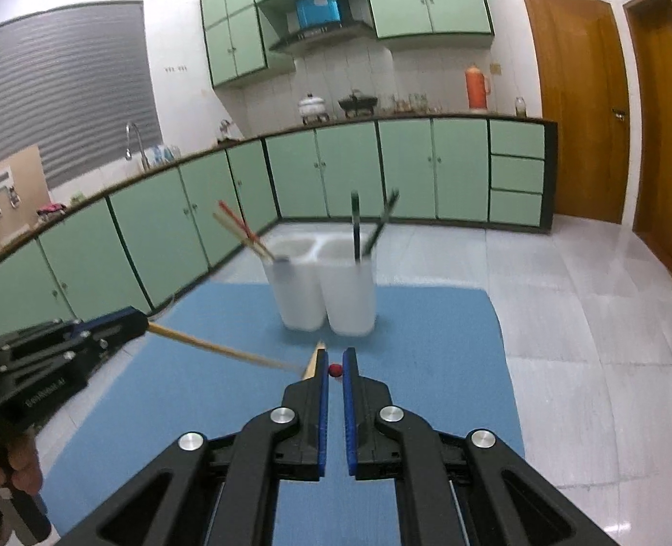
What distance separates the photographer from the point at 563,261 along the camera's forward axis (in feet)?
4.501

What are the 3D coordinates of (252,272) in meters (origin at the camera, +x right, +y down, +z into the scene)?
(-0.522, -0.007, 1.811)

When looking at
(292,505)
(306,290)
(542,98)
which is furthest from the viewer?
(542,98)

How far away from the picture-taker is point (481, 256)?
1.566 meters

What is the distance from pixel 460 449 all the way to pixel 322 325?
1.274 feet

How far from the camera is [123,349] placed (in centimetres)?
125.1

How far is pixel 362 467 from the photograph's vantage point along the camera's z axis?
0.060m

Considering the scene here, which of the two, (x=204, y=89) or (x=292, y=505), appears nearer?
(x=292, y=505)

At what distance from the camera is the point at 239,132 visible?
262.0cm

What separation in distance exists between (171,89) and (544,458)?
3.092 meters

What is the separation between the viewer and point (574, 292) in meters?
1.130

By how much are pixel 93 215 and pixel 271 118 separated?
81.62 inches

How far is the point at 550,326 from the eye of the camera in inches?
38.88

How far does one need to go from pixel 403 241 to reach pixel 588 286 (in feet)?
3.917

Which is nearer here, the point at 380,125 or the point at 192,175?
the point at 192,175

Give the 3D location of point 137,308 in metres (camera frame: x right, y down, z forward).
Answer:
(-1.096, 0.188, 1.366)

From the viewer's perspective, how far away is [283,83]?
239.2 cm
